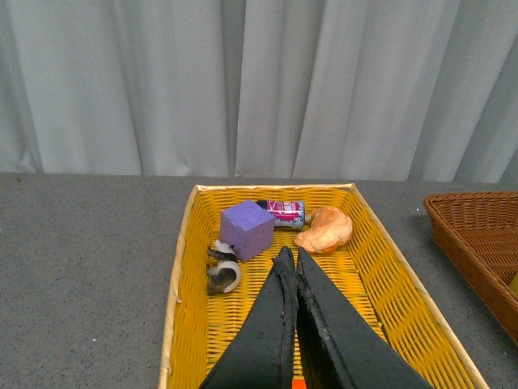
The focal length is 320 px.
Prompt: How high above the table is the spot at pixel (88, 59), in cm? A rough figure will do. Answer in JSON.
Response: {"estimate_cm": 23}

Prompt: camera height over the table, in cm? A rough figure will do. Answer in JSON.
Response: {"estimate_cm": 35}

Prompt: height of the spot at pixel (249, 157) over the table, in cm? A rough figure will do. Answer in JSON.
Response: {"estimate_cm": 5}

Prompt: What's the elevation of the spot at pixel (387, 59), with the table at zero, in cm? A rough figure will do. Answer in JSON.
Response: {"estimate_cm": 25}

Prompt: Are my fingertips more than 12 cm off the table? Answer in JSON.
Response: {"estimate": true}

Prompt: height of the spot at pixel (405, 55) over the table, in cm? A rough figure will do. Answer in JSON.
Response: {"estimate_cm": 26}

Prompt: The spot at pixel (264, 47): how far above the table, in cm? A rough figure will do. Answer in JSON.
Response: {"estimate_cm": 26}

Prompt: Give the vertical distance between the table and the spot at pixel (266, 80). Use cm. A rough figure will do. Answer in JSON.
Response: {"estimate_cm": 21}

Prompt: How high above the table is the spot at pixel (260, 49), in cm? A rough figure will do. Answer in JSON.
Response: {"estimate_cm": 26}

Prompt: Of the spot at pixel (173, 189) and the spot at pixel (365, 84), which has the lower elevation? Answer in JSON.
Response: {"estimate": "spot at pixel (173, 189)"}

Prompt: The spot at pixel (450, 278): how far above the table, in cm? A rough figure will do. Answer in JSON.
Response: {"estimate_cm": 0}

